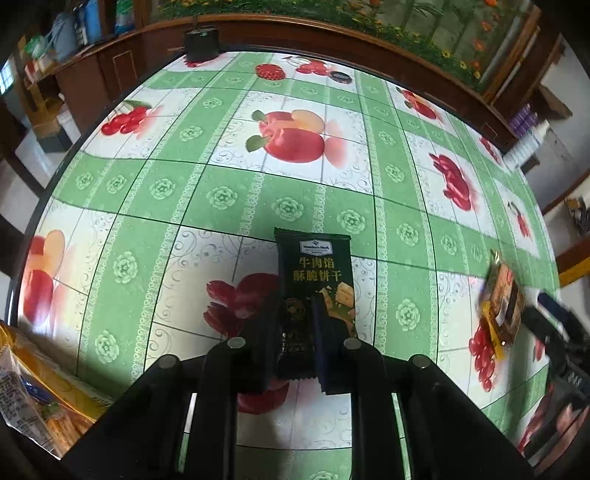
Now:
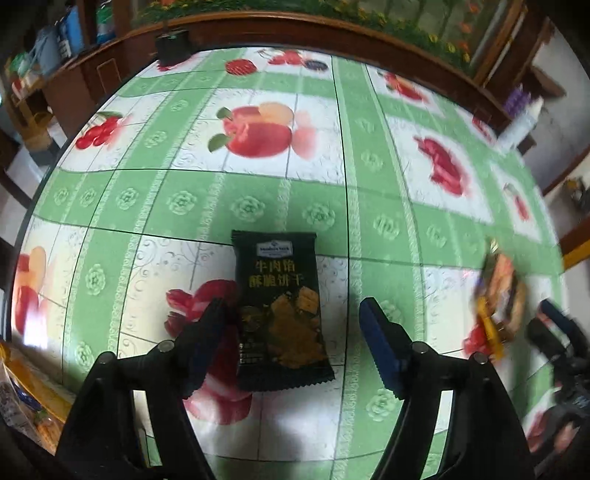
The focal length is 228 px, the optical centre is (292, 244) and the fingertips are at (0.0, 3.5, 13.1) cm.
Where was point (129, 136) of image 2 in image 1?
[161, 128]
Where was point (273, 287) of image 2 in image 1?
[315, 282]
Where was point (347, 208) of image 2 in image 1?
[375, 215]
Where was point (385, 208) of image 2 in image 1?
[406, 217]
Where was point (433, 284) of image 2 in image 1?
[445, 288]
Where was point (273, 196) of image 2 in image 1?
[310, 199]
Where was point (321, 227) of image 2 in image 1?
[353, 230]
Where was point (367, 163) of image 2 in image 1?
[391, 175]
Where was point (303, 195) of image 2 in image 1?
[337, 201]
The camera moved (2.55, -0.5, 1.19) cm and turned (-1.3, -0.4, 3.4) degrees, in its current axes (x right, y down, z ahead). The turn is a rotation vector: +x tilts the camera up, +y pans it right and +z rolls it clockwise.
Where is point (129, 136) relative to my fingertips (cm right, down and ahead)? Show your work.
In image 1: (161, 128)
Lens distortion: too large to triangulate
Depth ≈ 16.4 cm
Right of the camera ≈ -16.2 cm
Down from the camera ≈ -10.6 cm
From the fingertips = (right, down, depth) − fingertips = (-16.2, -10.6, 16.4) − (0.0, 3.5, 13.1) = (-16.2, -14.1, 3.3) cm
Would closing now pinch that exact spot? no
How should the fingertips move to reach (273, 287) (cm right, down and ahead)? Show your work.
In image 1: (315, 282)
Lens distortion: small
With the camera's turn undone = (315, 282) rotated by (1.3, 0.4, -3.4) degrees = (319, 275)
Parallax in x = 319 − 273 = 46 px
Pixels from centre = 319 − 292 = 27 px
Depth = (focal length × move right − pixels from centre × move ahead) ÷ parallax = (228 × 2.55 − 27 × 1.19) ÷ 46 = (581.4 − 32.13) ÷ 46 = 549.27 ÷ 46 = 11.9 cm
Right of the camera = (x − centre x) × depth ÷ focal length = (273 − 292) × 11.9 ÷ 228 = -1.0 cm
Down from the camera = (y − centre y) × depth ÷ focal length = (287 − 244) × 11.9 ÷ 228 = 2.2 cm
From the fingertips = (right, down, depth) − fingertips = (-1.0, 2.2, 11.9) − (0.0, 3.5, 13.1) = (-1.0, -1.3, -1.2) cm
Would closing now pinch that exact spot? maybe
